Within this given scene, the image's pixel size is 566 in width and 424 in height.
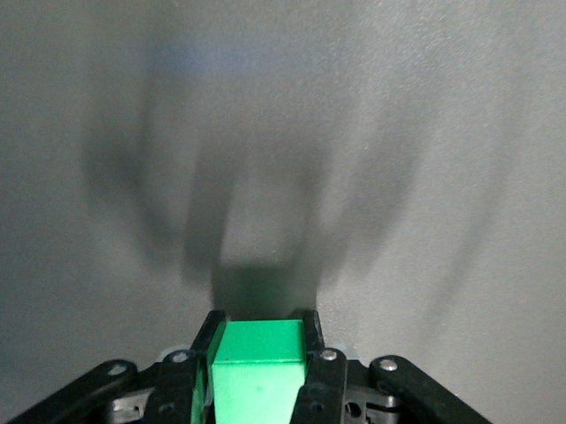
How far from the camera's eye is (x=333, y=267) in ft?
0.539

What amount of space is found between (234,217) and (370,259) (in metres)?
0.067

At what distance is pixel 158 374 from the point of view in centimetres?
10.6

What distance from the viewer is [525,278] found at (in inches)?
6.39

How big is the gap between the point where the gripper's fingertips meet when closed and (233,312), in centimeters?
2.3

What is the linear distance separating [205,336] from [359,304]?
0.250ft

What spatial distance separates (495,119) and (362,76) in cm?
5.9

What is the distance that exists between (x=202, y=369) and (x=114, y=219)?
8.4cm

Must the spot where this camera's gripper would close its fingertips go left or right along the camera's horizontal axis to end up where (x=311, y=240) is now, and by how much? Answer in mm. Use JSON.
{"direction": "right", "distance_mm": 22}

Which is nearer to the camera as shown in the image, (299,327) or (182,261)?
(299,327)

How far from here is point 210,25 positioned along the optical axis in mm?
136

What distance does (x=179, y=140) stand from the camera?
0.491 ft

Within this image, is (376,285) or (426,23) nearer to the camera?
(426,23)

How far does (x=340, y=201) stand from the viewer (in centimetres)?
15.5

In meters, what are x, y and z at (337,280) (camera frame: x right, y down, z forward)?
(0.025, 0.031, 0.166)

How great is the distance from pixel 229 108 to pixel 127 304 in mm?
111

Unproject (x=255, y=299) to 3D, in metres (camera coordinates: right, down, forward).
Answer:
(-0.015, 0.042, 0.171)

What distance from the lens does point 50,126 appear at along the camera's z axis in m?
0.150

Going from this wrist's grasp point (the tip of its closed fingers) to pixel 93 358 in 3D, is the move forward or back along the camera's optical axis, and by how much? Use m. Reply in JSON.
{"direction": "forward", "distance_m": 0.020}

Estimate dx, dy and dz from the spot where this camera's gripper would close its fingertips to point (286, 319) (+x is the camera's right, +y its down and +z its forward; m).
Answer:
(0.011, -0.010, 0.009)

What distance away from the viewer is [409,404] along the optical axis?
0.093 meters

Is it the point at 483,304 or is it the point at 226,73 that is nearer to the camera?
the point at 226,73

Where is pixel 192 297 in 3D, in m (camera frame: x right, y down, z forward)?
(-0.047, 0.041, 0.172)

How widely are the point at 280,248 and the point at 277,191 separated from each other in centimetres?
2.8

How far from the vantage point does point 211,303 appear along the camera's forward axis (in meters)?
0.173
